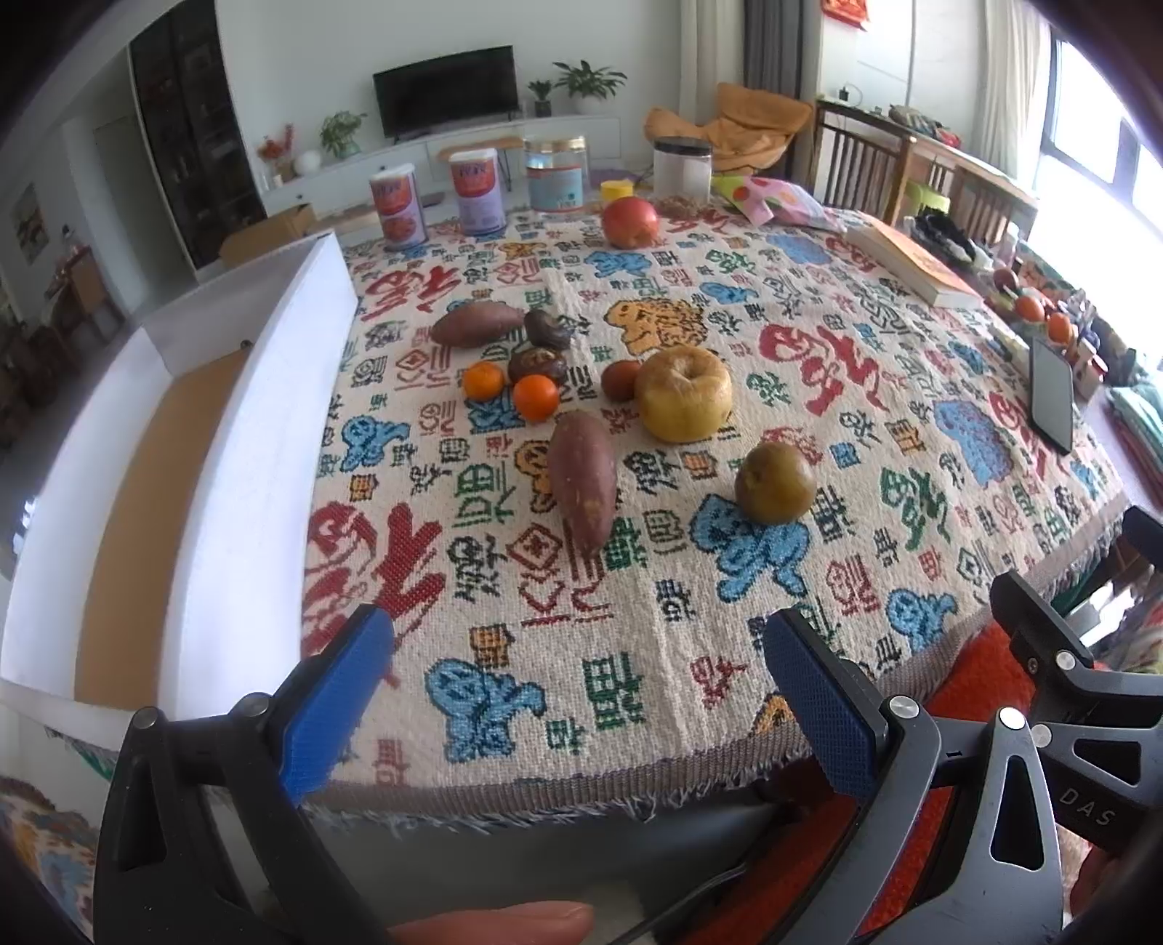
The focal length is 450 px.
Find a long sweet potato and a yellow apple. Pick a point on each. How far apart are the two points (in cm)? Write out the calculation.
Long sweet potato: at (582, 482), depth ≈ 24.5 cm
Yellow apple: at (684, 393), depth ≈ 25.8 cm
Difference across the image ≈ 8.0 cm
Depth difference = 25.8 − 24.5 = 1.3 cm
Distance = √(difference across the image² + depth difference²) = √(8.0² + 1.3²) = 8.1 cm
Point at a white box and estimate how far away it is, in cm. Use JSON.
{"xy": [248, 451], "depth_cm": 20.7}
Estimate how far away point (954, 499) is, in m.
0.252
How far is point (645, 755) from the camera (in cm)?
18.3
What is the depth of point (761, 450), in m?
0.238
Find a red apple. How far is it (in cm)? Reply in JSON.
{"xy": [629, 222], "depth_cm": 44.9}
